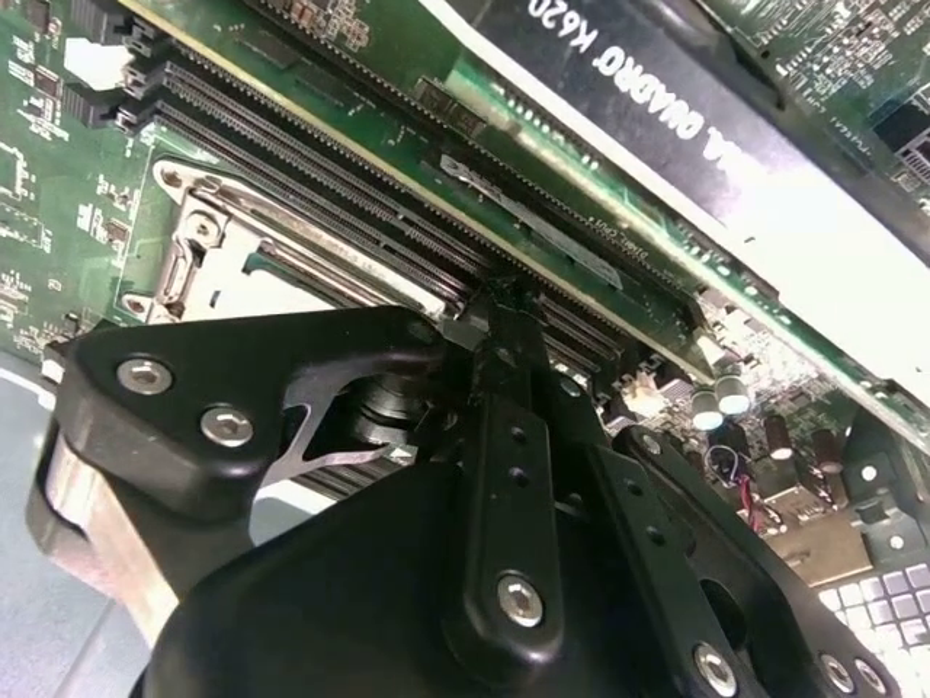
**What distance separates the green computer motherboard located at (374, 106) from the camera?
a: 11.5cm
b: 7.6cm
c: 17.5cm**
a

